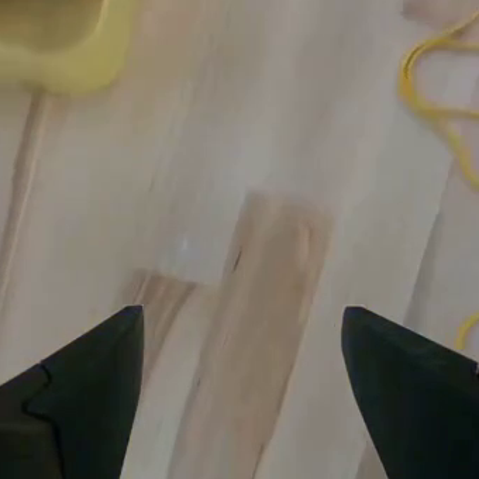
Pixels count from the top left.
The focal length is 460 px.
what sideways move puts the gripper in line with the translucent yellow plastic bin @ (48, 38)? -> 0.079 m to the left
Would the gripper still be short of the translucent yellow plastic bin after advancing 0.28 m in the direction it points? (yes/no) -> no
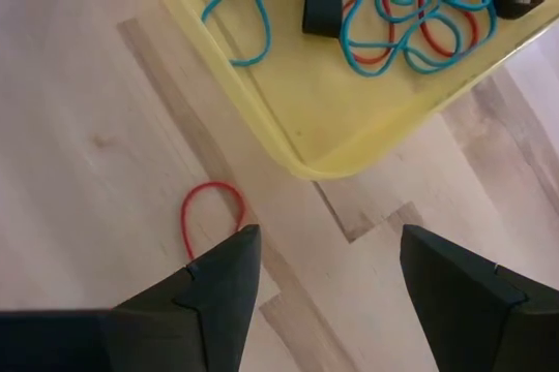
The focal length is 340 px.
Would the gripper still be short of the translucent yellow plastic bin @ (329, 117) after advancing 0.046 m in the direction it points? (yes/no) -> yes
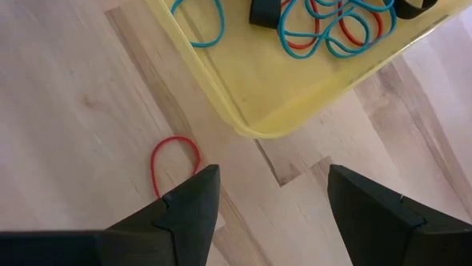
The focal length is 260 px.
Would the gripper still be short of the translucent yellow plastic bin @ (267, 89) after advancing 0.054 m in the direction it points? (yes/no) -> yes
